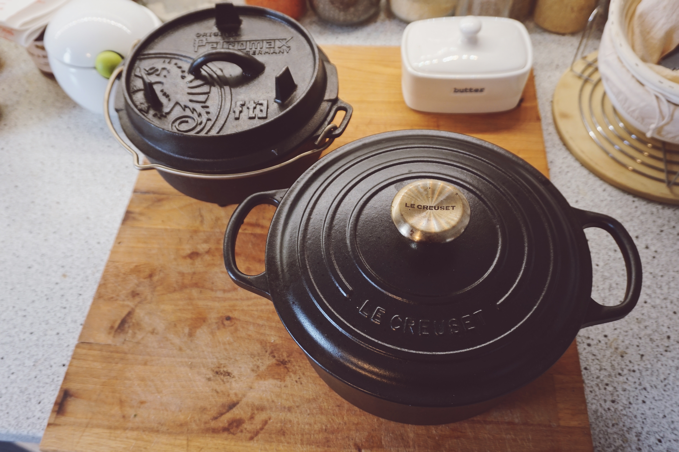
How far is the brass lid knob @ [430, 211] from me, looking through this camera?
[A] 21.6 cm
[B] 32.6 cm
[B]
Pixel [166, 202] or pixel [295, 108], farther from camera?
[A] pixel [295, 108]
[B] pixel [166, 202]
[B]
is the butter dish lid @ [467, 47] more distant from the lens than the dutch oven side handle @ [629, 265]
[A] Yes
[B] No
[A]
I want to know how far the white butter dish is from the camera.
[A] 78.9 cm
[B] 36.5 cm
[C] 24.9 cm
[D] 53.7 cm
[D]
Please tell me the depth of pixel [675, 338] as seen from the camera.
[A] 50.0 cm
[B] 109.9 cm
[A]
